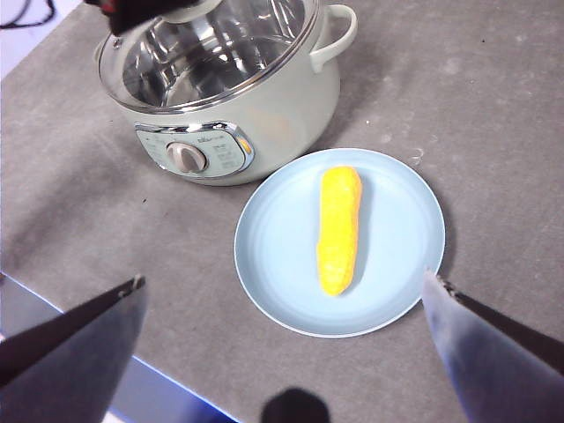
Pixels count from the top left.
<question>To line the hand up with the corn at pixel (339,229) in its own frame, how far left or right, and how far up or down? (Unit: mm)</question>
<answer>To center the corn at pixel (339,229) on the tool axis, the gripper moves 48 mm to the right and 77 mm down.</answer>
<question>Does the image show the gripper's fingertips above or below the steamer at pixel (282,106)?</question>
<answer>In the image, the gripper's fingertips are below the steamer at pixel (282,106).</answer>
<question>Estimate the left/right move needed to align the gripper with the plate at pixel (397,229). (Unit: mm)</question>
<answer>105 mm to the right or so.</answer>
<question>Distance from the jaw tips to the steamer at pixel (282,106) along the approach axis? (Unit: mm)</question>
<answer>277 mm ahead.</answer>
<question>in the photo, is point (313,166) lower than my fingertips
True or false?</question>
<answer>False.</answer>
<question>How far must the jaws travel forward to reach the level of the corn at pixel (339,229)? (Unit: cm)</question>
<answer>Roughly 22.0 cm ahead of the tips.</answer>
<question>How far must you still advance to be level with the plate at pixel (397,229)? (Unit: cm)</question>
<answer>That'd be 23.7 cm.</answer>
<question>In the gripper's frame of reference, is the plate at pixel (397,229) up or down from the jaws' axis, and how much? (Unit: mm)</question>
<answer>The up/down offset of the plate at pixel (397,229) from the tool axis, in gripper coordinates, is 85 mm down.</answer>
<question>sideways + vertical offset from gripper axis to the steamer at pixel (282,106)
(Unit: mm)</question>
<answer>Go 6 mm to the left and 28 mm up.</answer>
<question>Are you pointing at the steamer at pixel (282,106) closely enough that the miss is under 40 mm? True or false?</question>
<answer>true</answer>
